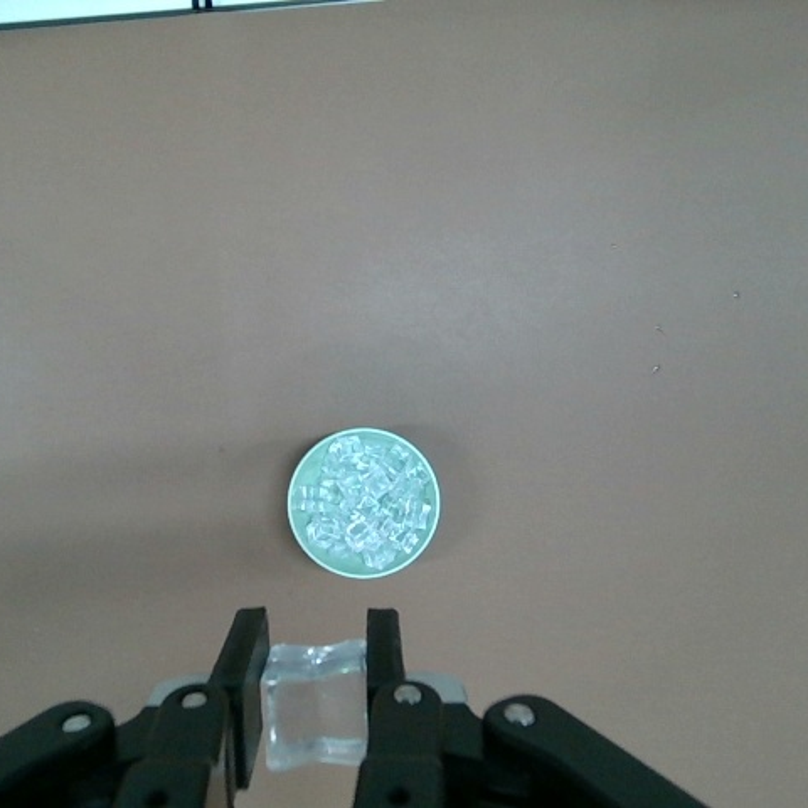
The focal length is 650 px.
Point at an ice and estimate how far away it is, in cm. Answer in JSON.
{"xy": [366, 500], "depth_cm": 58.4}
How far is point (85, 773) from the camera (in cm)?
10.3
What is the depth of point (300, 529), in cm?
57.8
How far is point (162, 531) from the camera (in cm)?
62.4
